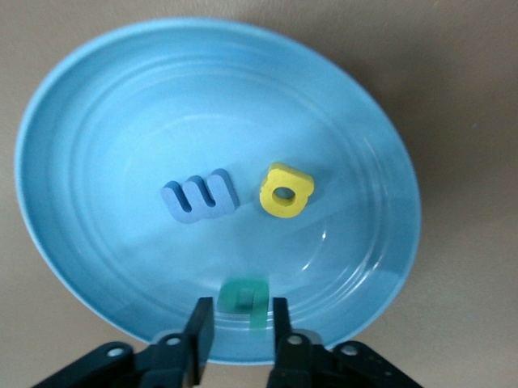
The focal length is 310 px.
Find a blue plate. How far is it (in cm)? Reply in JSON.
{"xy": [98, 106], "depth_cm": 14.3}
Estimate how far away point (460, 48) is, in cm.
12.8
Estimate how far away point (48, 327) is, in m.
0.247
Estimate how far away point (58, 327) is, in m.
0.246
